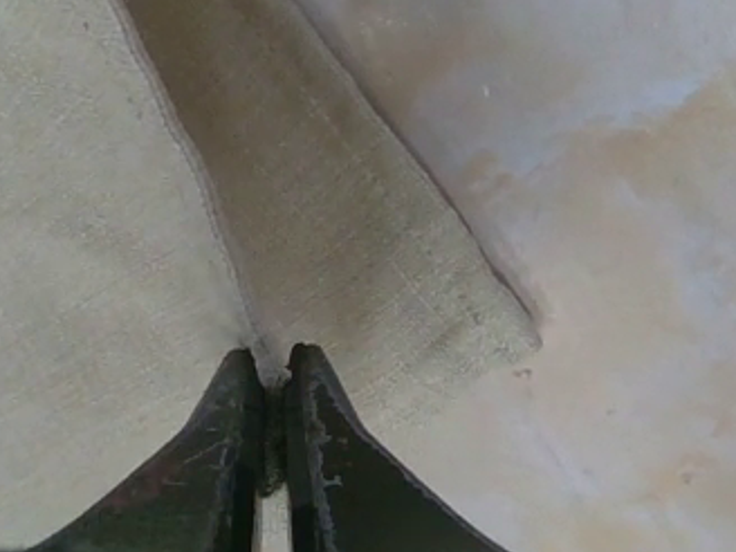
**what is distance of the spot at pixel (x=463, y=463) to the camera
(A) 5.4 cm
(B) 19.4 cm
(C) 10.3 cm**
(B) 19.4 cm

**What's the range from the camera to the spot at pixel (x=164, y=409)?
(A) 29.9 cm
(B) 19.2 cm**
(B) 19.2 cm

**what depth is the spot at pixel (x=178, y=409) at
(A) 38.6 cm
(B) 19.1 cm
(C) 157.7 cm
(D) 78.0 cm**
(B) 19.1 cm

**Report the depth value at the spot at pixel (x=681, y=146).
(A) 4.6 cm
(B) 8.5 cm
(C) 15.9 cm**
(C) 15.9 cm

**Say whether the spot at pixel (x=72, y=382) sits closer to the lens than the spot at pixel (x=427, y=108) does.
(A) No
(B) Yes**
(A) No

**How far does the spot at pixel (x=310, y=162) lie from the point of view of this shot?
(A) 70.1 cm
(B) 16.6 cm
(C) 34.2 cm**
(B) 16.6 cm

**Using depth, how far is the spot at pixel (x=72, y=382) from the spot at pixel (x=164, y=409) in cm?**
2.0 cm

